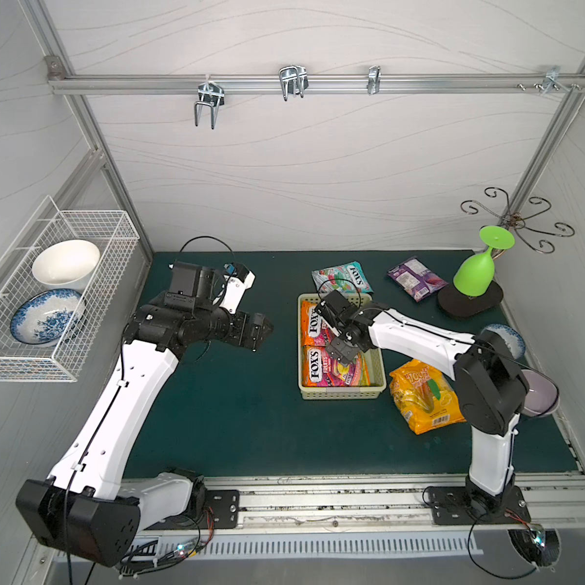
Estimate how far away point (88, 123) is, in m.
0.89
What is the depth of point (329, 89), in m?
0.82
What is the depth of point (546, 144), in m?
0.96
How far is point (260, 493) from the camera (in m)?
0.78
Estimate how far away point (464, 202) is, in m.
0.90
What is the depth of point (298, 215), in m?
1.16
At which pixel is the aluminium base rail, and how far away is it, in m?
(274, 502), 0.765 m
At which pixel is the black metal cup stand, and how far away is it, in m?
(497, 203), 0.922 m
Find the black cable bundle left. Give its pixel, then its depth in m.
(136, 562), 0.697 m
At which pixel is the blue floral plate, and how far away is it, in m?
(45, 318), 0.661 m
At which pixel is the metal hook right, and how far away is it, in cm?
(552, 78), 79.3 cm
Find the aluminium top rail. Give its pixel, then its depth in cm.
(59, 83), 78.5 cm
